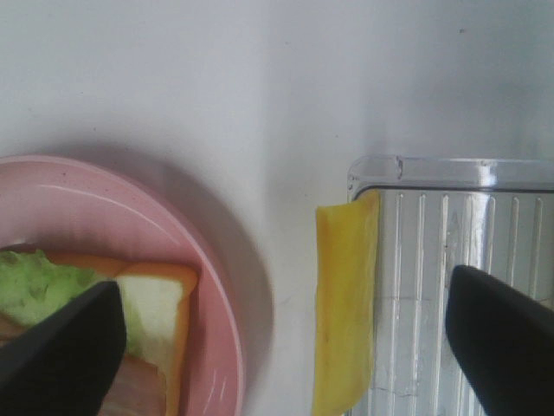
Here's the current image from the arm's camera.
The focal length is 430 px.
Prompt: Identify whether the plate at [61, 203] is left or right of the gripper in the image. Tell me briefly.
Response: Left.

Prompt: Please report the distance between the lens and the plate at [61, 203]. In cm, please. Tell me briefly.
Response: Maybe 23.6 cm.

